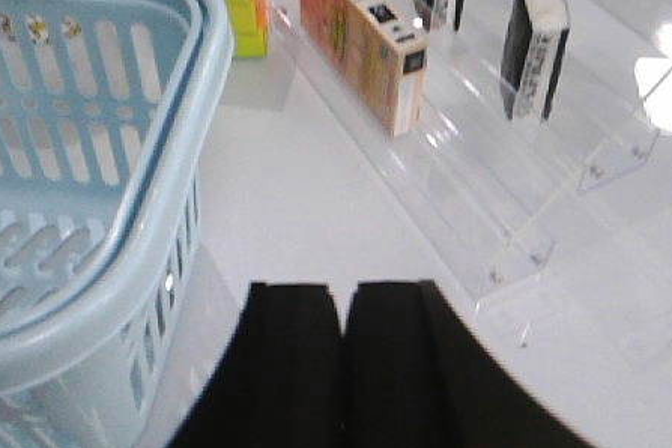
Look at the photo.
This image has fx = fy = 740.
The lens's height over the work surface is 39.2 cm.
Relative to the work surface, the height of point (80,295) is 18.3 cm.
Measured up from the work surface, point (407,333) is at 30.3 cm.
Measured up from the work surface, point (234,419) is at 31.4 cm.
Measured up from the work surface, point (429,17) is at 8.8 cm.
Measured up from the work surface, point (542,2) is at 15.0 cm.
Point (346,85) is 0.0 cm above the work surface.
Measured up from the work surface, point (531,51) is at 13.1 cm.
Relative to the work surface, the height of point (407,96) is 4.5 cm.
